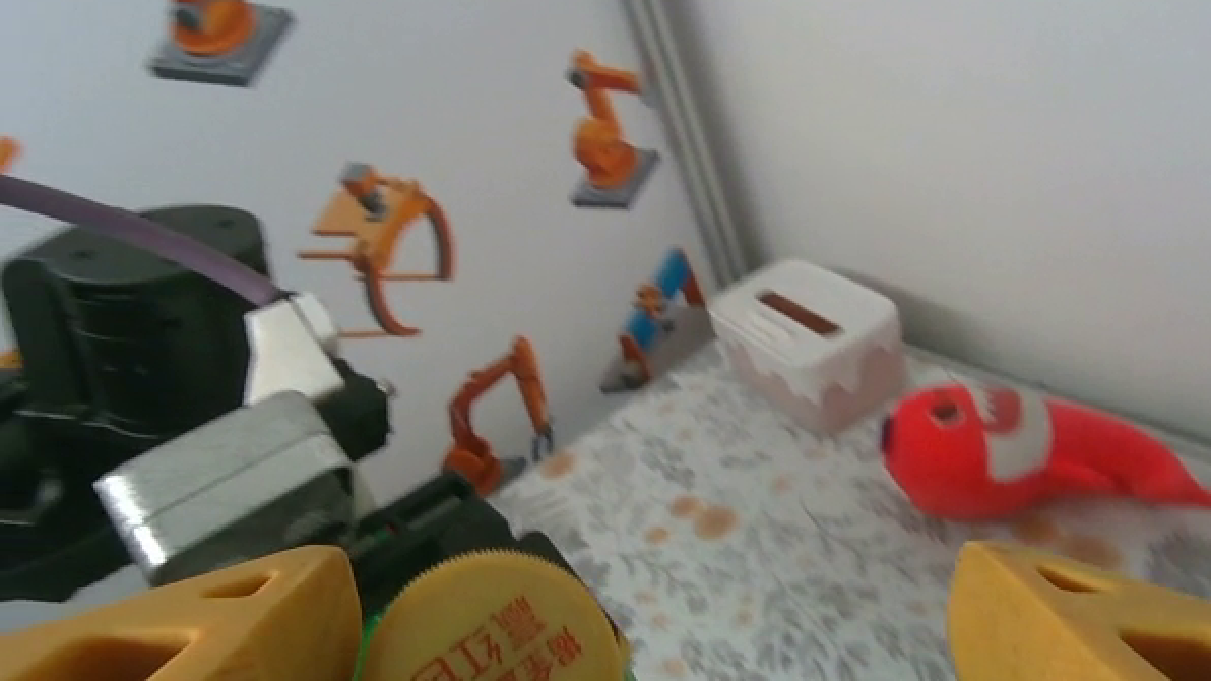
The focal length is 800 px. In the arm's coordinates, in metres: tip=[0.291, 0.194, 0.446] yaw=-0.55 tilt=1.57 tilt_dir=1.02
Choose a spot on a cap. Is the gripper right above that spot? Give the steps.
Cap: pixel (484, 661)
Going straight down, the gripper lands: below the picture
Error right in the picture: about -0.019 m
Error up in the picture: about -0.008 m, ignoring height (the point only appears above the landing spot because of the viewpoint)
Picture right, in the arm's axes = (cos(yaw), sin(yaw)) = (cos(-0.55), sin(-0.55)) = (0.853, -0.523)
Picture up, in the arm's axes = (-sin(yaw), cos(yaw)) = (0.523, 0.853)
Move = error right * picture right + error up * picture up = -0.019 * (0.853, -0.523) + (-0.008) * (0.523, 0.853) = (-0.020, 0.003) m
Target = tip + move = (0.291, 0.194) + (-0.020, 0.003) = (0.271, 0.197) m
Distance to move = sqrt((-0.020)^2 + 0.003^2) = 0.02022 m
Lined up (within 0.02 m)? 0.02022 >= 0.02, so no
